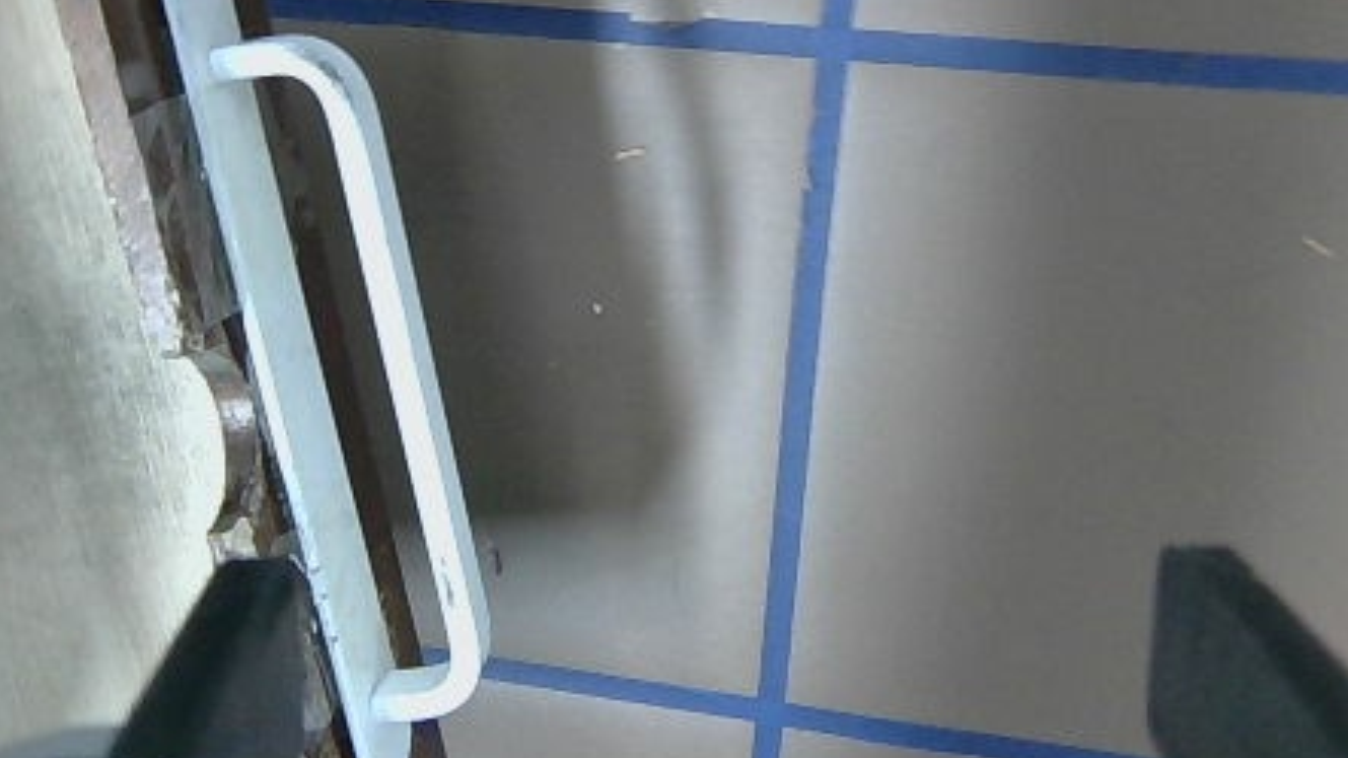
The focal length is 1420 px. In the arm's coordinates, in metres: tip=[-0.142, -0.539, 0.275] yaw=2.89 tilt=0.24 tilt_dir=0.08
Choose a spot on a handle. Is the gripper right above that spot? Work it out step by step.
Handle: pixel (384, 695)
Going straight down, the gripper lands at: (896, 100)
Error right in the image ≈ -0.104 m
Error up in the image ≈ -0.114 m
Image right, in the arm's axes = (cos(yaw), sin(yaw)) = (cos(2.89), sin(2.89)) = (-0.969, 0.249)
Image up, in the arm's axes = (-sin(yaw), cos(yaw)) = (-0.249, -0.969)
Move = error right * image right + error up * image up = -0.104 * (-0.969, 0.249) + (-0.114) * (-0.249, -0.969) = (0.129, 0.085) m
Goal = tip + move = (-0.142, -0.539) + (0.129, 0.085) = (-0.013, -0.454) m
Length of the move = sqrt(0.129^2 + 0.085^2) = 0.154 m
Lined up (within 0.02 m)? 0.154 >= 0.02, so no
